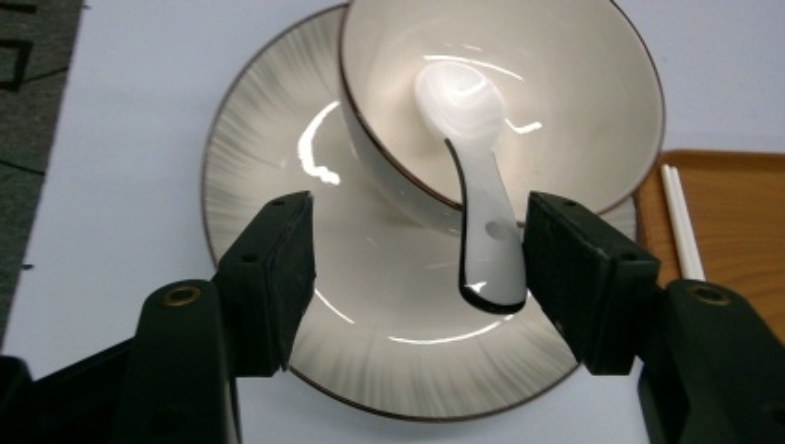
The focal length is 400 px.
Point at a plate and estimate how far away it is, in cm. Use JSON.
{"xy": [423, 359], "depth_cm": 16.6}
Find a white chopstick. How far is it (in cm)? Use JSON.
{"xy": [691, 265], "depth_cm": 20.0}
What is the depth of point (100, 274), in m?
0.160
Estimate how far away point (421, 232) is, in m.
0.185
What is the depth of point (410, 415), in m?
0.141
